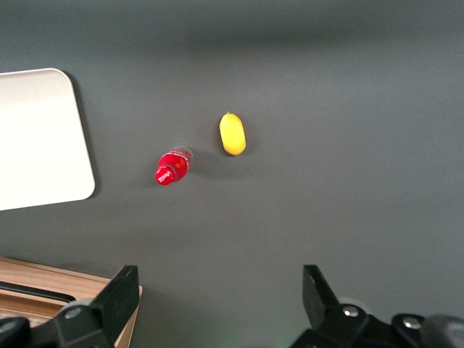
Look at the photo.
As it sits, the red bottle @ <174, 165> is 6.4 inches tall.
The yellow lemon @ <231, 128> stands 1.7 inches high.
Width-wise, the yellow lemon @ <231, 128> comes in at 1.9 inches.
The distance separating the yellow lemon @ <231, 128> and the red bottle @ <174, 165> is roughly 5.9 inches.
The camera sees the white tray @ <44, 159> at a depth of 22.5 inches.
